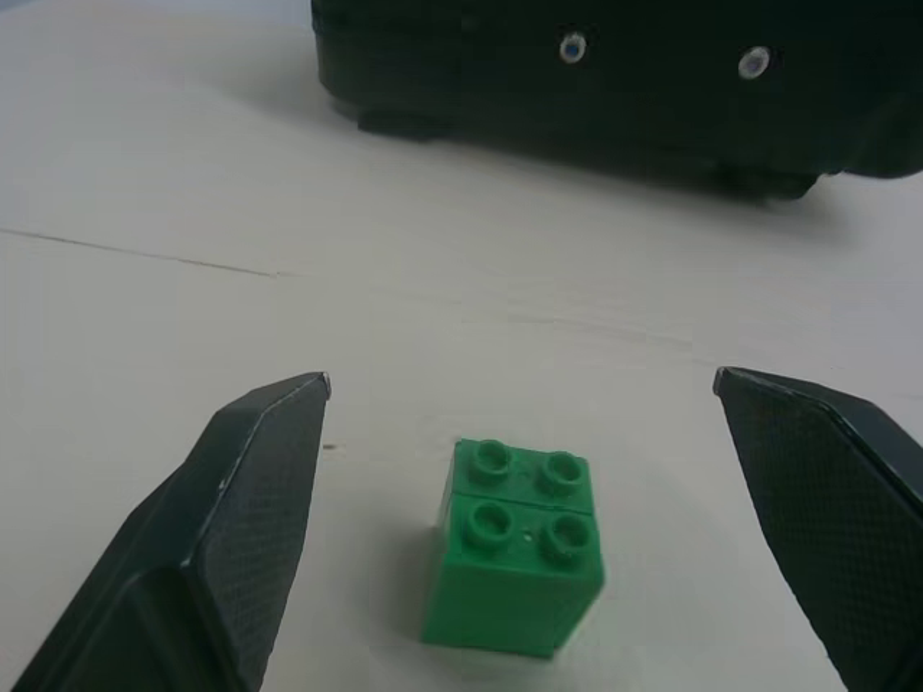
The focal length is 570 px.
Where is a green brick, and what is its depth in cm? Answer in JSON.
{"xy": [517, 549], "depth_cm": 10.8}
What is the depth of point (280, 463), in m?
0.078
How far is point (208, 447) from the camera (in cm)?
6.7
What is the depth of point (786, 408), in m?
0.082
